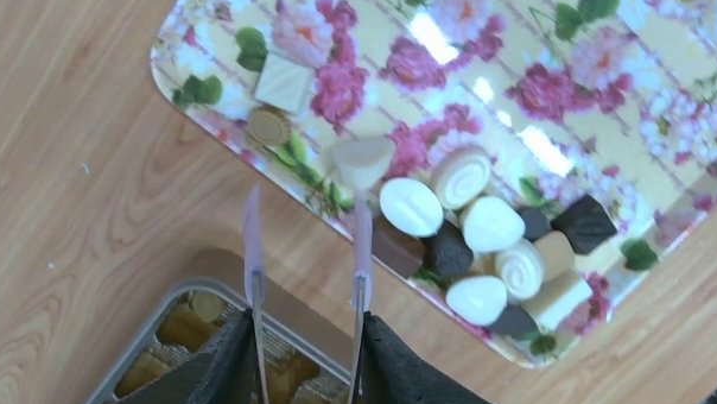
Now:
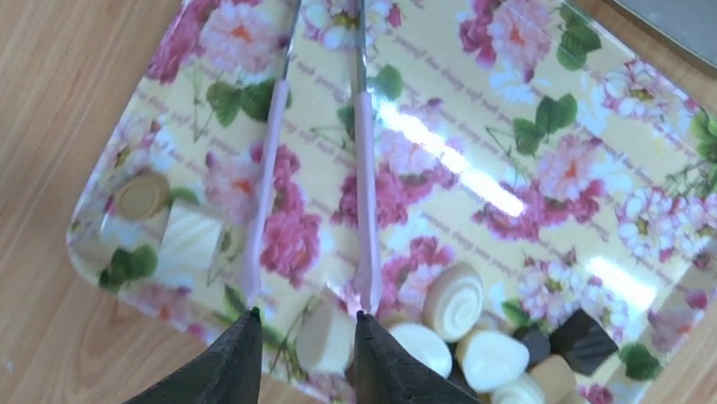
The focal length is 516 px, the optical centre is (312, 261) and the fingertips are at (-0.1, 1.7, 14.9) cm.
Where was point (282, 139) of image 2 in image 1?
out of view
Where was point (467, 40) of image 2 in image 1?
out of view
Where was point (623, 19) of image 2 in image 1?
out of view
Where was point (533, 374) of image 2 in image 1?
[536, 245]
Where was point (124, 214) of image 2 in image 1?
[200, 44]
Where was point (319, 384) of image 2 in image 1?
[346, 224]
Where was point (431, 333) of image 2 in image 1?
[434, 197]
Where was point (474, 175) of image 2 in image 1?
[512, 52]
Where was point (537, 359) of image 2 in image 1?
[538, 233]
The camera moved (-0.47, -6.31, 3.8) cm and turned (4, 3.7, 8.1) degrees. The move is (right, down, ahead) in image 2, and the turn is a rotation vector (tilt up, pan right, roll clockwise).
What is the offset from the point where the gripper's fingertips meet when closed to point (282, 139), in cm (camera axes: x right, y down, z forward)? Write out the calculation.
Same point in image 1: out of view, so can't triangulate
Depth by eye ~ 23.4 cm
Right of the camera = (x - centre x) * depth / focal length = (282 - 312) * 23.4 / 516 = -1.4 cm
Down from the camera = (y - centre y) * depth / focal length = (139 - 261) * 23.4 / 516 = -5.5 cm
From the fingertips = (right, down, depth) - fingertips = (-1.4, -5.5, 23.4) - (-0.1, 1.7, 14.9) = (-1.3, -7.2, 8.5) cm
Is that point where the fingertips would close? no
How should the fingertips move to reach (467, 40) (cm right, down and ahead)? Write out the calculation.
Same point in image 1: out of view, so can't triangulate
Depth by eye ~ 23.4 cm
Right of the camera = (x - centre x) * depth / focal length = (467 - 312) * 23.4 / 516 = 7.0 cm
Down from the camera = (y - centre y) * depth / focal length = (40 - 261) * 23.4 / 516 = -10.0 cm
From the fingertips = (right, down, depth) - fingertips = (7.0, -10.0, 23.4) - (-0.1, 1.7, 14.9) = (7.1, -11.7, 8.5) cm
Is that point where the fingertips would close? no
